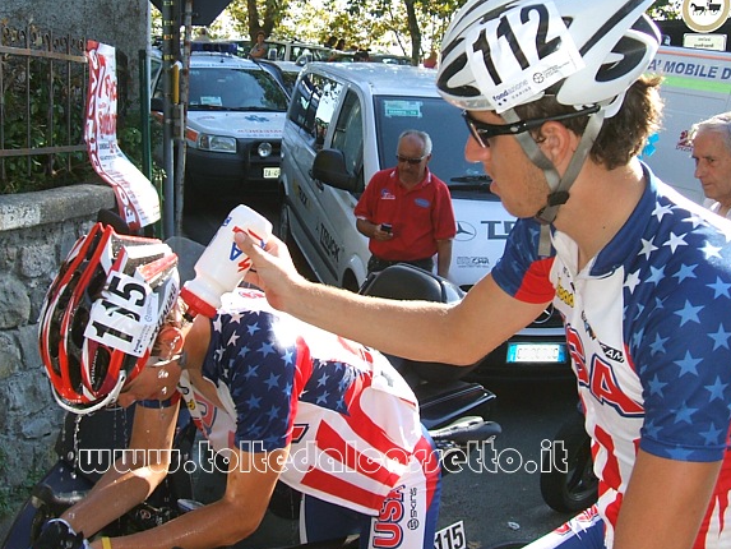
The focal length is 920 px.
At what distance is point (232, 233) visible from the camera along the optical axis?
2.18 m

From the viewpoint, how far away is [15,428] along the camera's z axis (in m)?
4.22

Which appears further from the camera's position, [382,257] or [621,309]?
[382,257]

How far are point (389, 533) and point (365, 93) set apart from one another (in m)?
5.28

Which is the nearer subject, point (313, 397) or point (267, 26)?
point (313, 397)

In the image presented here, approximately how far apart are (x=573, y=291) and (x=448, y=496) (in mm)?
3451

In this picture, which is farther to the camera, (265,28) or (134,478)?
(265,28)

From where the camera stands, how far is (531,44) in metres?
1.81

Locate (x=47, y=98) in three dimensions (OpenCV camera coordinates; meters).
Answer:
(-1.66, -0.92, 4.79)

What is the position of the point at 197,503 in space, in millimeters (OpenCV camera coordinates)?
(-502, 682, 2712)

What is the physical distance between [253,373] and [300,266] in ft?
24.2

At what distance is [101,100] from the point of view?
16.3 ft

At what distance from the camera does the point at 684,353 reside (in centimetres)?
151

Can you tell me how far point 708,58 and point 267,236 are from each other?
869cm

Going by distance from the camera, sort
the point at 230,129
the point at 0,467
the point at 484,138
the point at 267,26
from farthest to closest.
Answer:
the point at 267,26
the point at 230,129
the point at 0,467
the point at 484,138

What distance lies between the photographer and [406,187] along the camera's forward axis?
6515 millimetres

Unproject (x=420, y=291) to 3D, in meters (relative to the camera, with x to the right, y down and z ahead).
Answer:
(0.20, 0.06, 3.27)

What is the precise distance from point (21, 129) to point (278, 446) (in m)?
2.95

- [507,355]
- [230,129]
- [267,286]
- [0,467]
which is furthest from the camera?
[230,129]

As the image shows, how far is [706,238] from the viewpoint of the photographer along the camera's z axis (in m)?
1.67

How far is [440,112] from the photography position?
7326 millimetres

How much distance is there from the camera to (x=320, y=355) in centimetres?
260

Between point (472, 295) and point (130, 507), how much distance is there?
111cm
